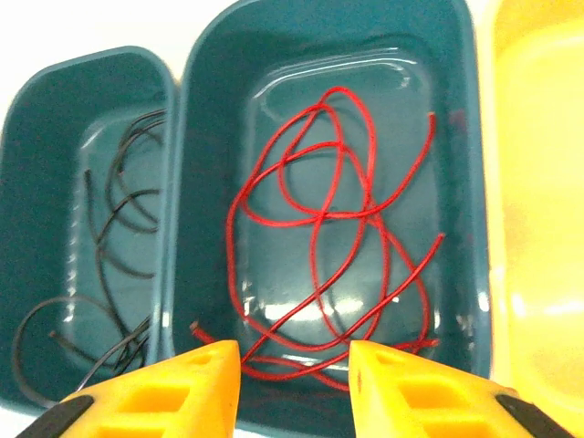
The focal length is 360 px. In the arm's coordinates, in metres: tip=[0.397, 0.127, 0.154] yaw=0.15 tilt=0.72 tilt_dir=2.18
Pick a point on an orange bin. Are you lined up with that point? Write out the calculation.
Orange bin: pixel (538, 182)
Going straight down, the gripper lands at: (373, 317)
Error right in the image ≈ 0.096 m
Error up in the image ≈ 0.077 m
Image right, in the arm's axes = (cos(yaw), sin(yaw)) = (cos(0.15), sin(0.15)) = (0.989, 0.149)
Image up, in the arm's axes = (-sin(yaw), cos(yaw)) = (-0.149, 0.989)
Move = error right × image right + error up × image up = 0.096 × (0.989, 0.149) + 0.077 × (-0.149, 0.989) = (0.083, 0.090) m
Target = tip + move = (0.397, 0.127) + (0.083, 0.090) = (0.480, 0.217) m
Distance to move = √(0.083² + 0.090²) = 0.122 m
Lined up (within 0.02 m)? 0.122 ≥ 0.02, so no
